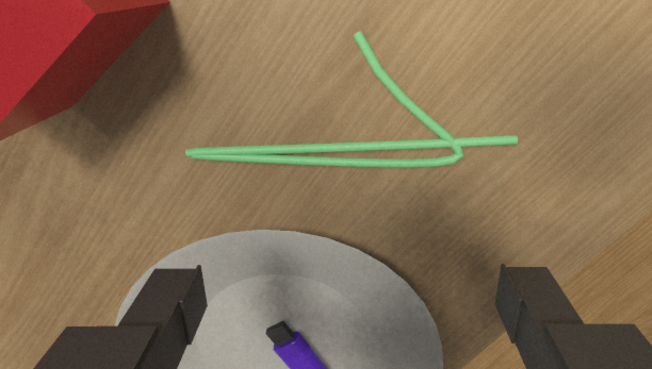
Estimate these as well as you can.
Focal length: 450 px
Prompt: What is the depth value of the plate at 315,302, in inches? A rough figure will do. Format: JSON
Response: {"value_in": 10}

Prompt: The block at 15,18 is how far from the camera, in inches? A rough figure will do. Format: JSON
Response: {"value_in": 6}

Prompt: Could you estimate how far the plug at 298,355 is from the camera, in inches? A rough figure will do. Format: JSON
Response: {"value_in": 11}

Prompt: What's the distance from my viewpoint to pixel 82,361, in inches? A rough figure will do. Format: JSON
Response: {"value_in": 4}

